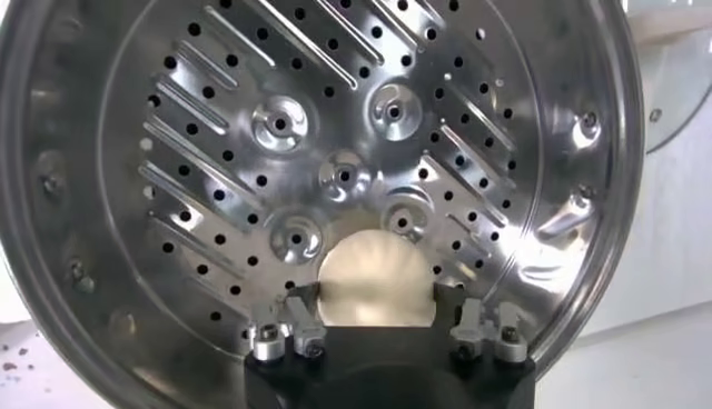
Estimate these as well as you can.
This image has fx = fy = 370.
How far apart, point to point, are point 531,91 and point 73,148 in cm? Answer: approx 26.8 cm
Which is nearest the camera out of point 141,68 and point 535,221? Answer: Should be point 141,68.
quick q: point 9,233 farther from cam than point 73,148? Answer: Nope.
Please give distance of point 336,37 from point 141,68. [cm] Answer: Estimated: 10.9 cm.
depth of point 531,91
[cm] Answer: Approximately 24.3 cm.
